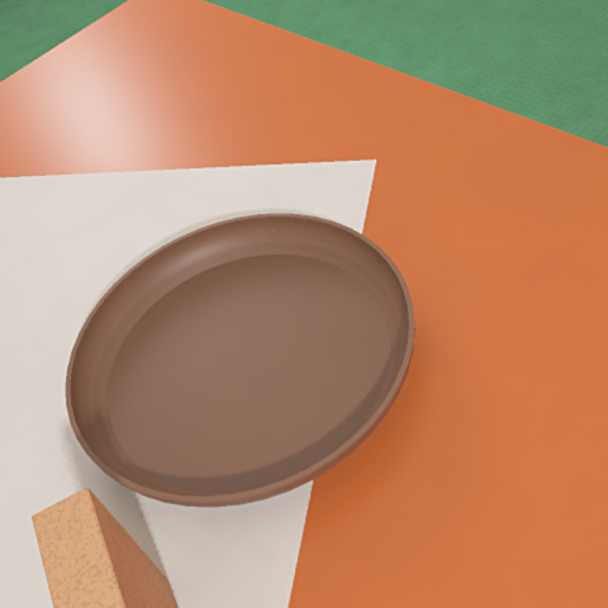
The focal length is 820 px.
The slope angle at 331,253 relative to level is 41°.
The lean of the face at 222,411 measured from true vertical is 90°.
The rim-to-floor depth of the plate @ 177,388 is 2.0 cm.
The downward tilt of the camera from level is 47°.
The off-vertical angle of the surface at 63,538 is 90°.
